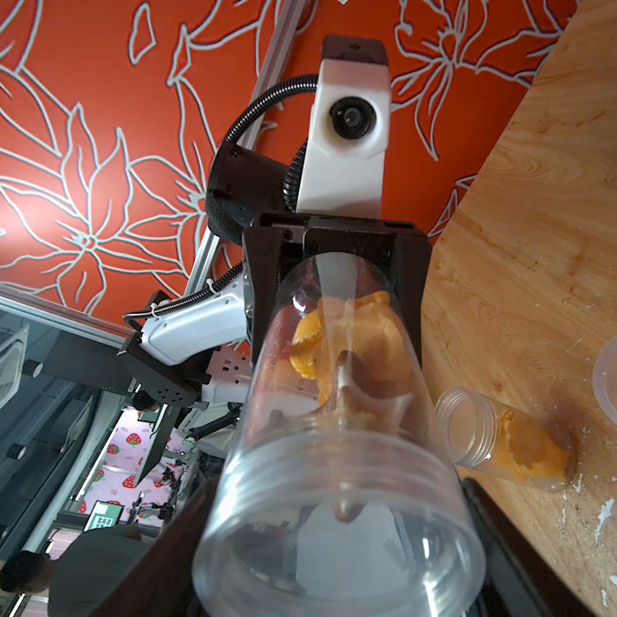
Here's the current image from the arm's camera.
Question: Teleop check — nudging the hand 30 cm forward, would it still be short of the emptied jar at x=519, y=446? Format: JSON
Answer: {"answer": false}

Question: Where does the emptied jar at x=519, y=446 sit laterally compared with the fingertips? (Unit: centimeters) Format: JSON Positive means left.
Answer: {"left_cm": -16.0}

